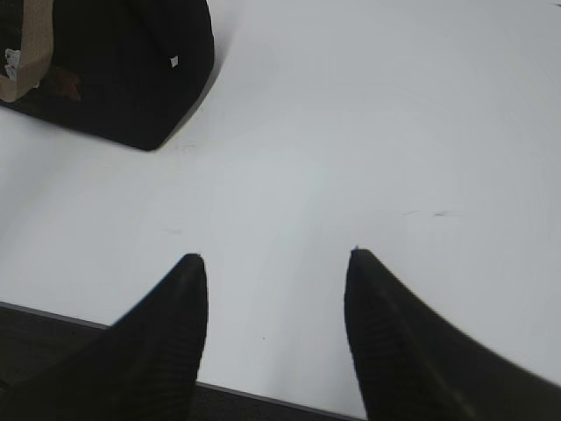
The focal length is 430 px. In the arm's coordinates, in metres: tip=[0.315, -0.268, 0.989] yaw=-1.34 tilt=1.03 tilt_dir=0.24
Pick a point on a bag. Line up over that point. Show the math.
Bag: at (131, 66)
Going straight down, the gripper lands at: (274, 412)
Offset right in the picture ≈ -0.129 m
Offset up in the picture ≈ 0.276 m
Picture right, in the arm's axes = (cos(yaw), sin(yaw)) = (cos(-1.34), sin(-1.34)) = (0.229, -0.973)
Picture up, in the arm's axes = (-sin(yaw), cos(yaw)) = (0.973, 0.229)
Move = offset right × picture right + offset up × picture up = -0.129 × (0.229, -0.973) + 0.276 × (0.973, 0.229) = (0.239, 0.189) m
Goal = tip + move = (0.315, -0.268) + (0.239, 0.189) = (0.554, -0.079) m
Distance to move = √(0.239² + 0.189²) = 0.305 m
Lined up before the move (within 0.02 m)? 0.305 ≥ 0.02, so no
